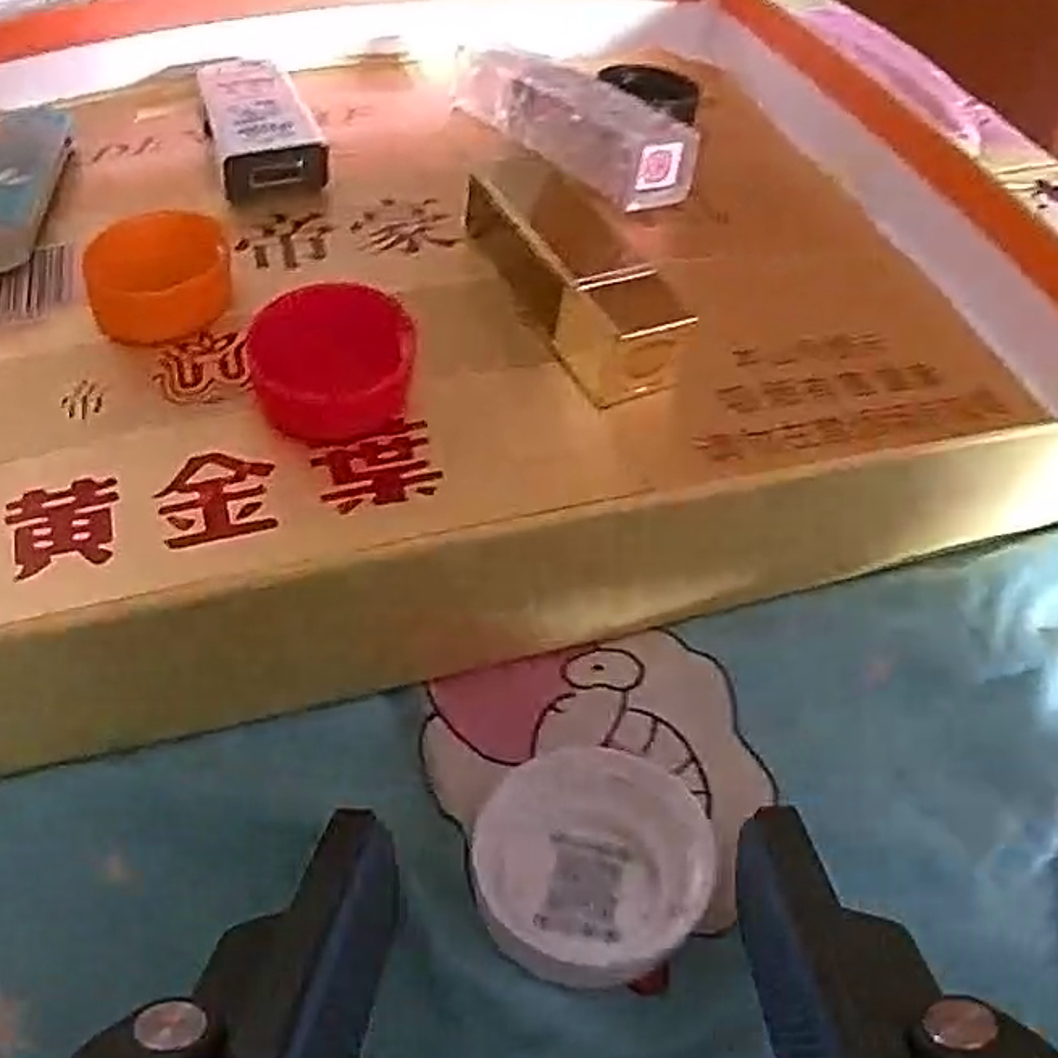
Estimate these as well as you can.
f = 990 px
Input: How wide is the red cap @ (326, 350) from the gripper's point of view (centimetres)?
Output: 3.0
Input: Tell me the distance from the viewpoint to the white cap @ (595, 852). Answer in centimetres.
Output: 12.2
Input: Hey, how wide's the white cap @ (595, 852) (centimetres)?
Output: 3.0
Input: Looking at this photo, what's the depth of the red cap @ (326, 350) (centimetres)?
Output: 17.1
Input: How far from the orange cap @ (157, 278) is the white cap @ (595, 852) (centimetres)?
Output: 13.6
